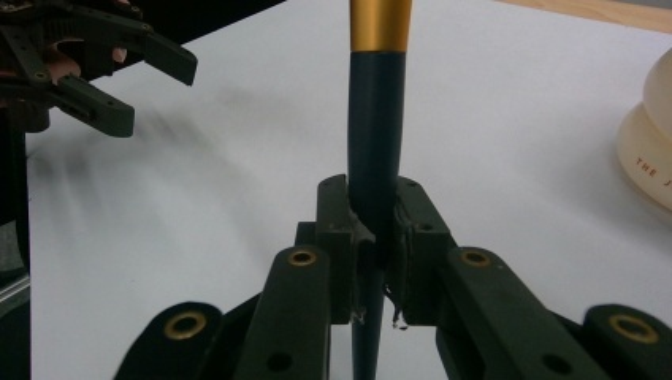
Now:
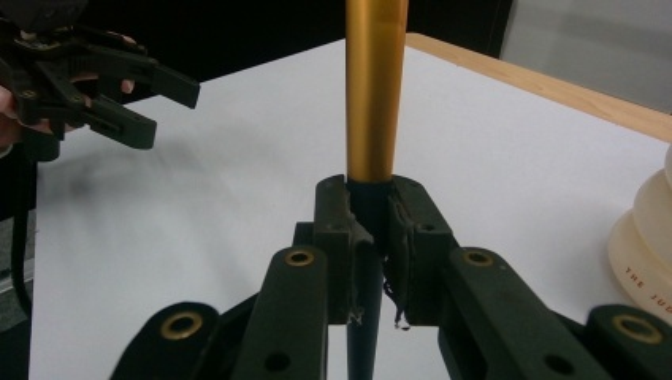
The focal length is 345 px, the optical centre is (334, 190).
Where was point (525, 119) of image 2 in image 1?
[524, 35]
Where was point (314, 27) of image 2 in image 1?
out of view
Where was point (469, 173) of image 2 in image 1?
[466, 94]
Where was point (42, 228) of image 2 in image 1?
[42, 200]
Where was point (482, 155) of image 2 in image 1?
[479, 76]
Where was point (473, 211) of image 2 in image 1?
[471, 130]
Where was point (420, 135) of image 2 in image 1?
[412, 65]
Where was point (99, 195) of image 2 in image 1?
[93, 163]
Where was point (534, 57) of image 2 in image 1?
out of view
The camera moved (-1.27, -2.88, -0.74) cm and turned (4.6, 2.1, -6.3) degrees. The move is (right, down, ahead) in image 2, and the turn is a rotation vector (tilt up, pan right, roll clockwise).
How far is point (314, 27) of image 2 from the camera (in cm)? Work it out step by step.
Same point in image 1: out of view, so can't triangulate
Depth by eye ~ 104.7 cm
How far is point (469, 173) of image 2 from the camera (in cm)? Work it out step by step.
Same point in image 1: (466, 94)
Lens distortion: small
With the camera's turn undone = (466, 94) rotated by (-4.6, -2.1, 6.3) degrees = (458, 138)
Disparity in y = 138 - 173 = -35 px
Pixels from centre = 138 - 190 = -52 px
Depth = (focal length * move down - pixels from centre * move ahead) / disparity = (345 * (-2.88) - (-52) * (-0.74)) / (-35) = (-993.6 - 38.48) / (-35) = -1032.08 / (-35) = 29.5 cm
